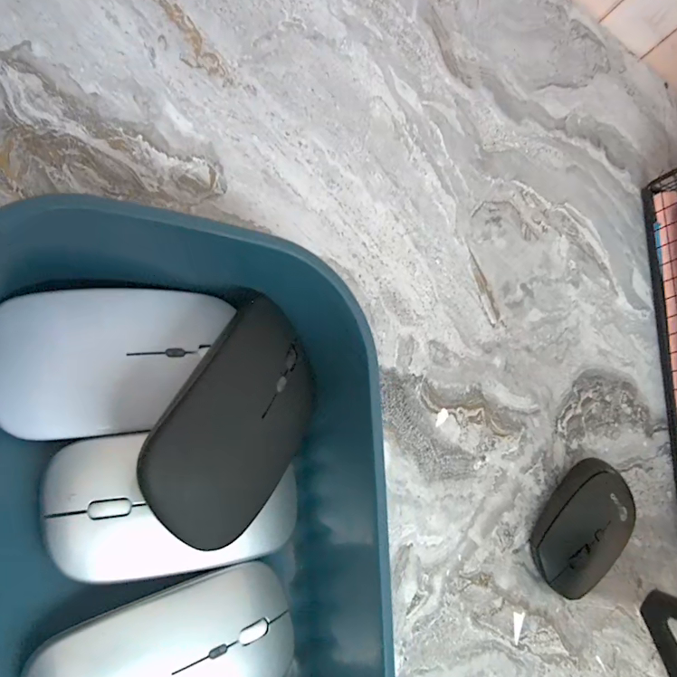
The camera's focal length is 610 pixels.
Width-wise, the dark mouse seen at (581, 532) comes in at 60 millimeters.
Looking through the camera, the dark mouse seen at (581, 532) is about 388 millimeters away.
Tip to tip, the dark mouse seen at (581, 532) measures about 85 millimeters.
